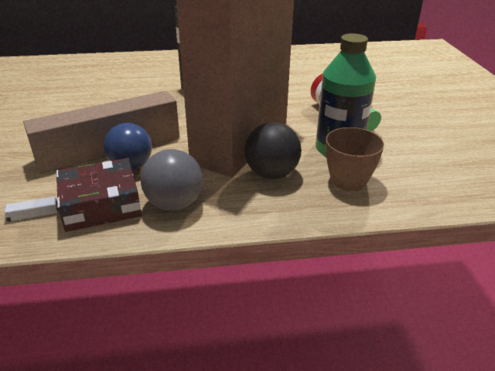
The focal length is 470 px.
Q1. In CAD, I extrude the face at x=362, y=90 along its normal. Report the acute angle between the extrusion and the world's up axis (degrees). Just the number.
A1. 90

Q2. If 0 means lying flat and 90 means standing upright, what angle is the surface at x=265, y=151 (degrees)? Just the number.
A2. 63

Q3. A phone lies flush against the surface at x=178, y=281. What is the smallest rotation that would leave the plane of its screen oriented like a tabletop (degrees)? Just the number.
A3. 0

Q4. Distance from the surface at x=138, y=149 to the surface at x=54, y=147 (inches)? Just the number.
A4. 4.1

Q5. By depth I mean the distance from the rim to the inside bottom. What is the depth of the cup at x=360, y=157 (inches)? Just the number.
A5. 2.1

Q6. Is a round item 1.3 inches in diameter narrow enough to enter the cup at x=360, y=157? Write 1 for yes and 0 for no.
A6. 1

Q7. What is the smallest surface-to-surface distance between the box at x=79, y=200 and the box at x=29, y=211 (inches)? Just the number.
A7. 0.2

